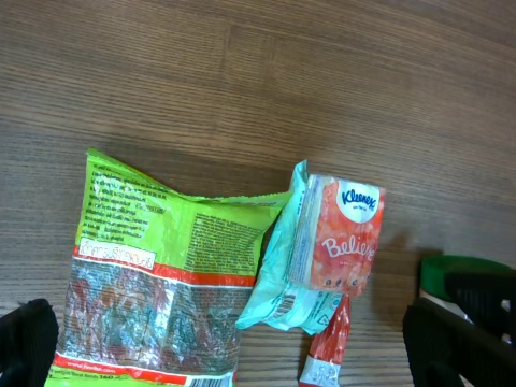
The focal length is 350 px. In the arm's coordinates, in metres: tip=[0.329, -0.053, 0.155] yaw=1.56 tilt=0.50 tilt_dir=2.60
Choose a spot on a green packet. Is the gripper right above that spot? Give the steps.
Green packet: at (168, 243)
Where the gripper would land: (174, 238)
Gap right in the picture ≈ -0.004 m
Gap up in the picture ≈ -0.004 m
Picture right, in the arm's axes = (cos(yaw), sin(yaw)) = (cos(1.56), sin(1.56)) = (0.011, 1.000)
Picture up, in the arm's axes = (-sin(yaw), cos(yaw)) = (-1.000, 0.011)
Move = gap right × picture right + gap up × picture up = -0.004 × (0.011, 1.000) + (-0.004) × (-1.000, 0.011) = (0.004, -0.004) m
Target = tip + move = (0.329, -0.053) + (0.004, -0.004) = (0.333, -0.057) m
Length of the move = √(0.004² + (-0.004)²) = 0.006 m
Lined up (within 0.02 m)? 0.006 < 0.02, so yes
